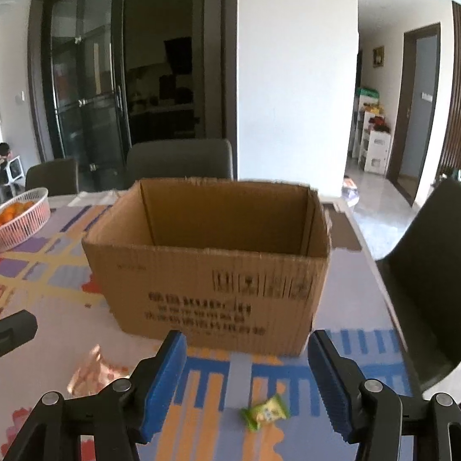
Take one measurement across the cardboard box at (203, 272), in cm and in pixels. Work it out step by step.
Real size ≈ 20.3 cm
Edge pixels: (196, 346), (212, 180)
Size in pixels = √((212 − 196)² + (346 − 180)²) = 167 px
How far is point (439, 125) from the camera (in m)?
1.611
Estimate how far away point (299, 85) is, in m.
1.040
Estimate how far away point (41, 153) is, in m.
1.383
